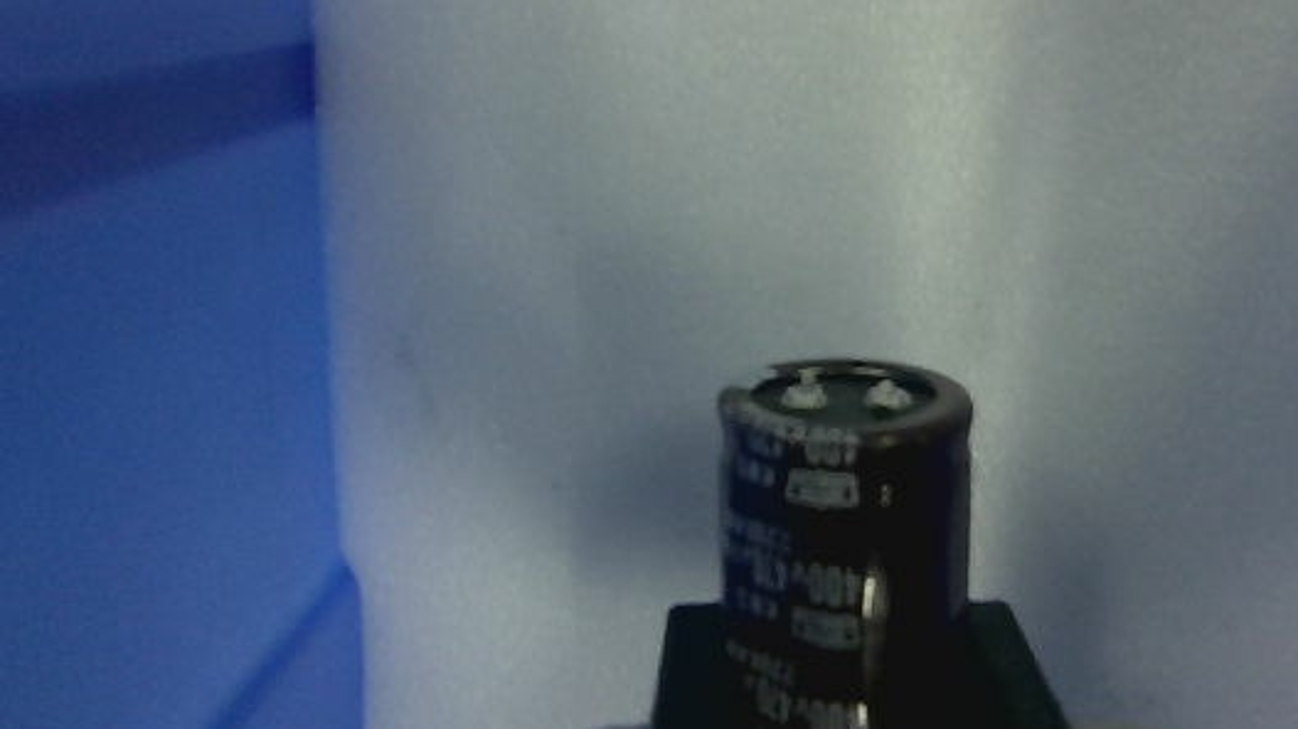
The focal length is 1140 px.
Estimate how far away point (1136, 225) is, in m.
0.17
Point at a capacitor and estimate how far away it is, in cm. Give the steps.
Location: (843, 461)
Edge pixels: (725, 600), (966, 600)
Apparent size = 966 - 725 = 241 px
Real size ≈ 2.8 cm
Depth = focal length * real size / apparent size = 1140 * 2.8 / 241 = 13.2 cm
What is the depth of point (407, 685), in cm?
19.7
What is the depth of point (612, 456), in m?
0.18
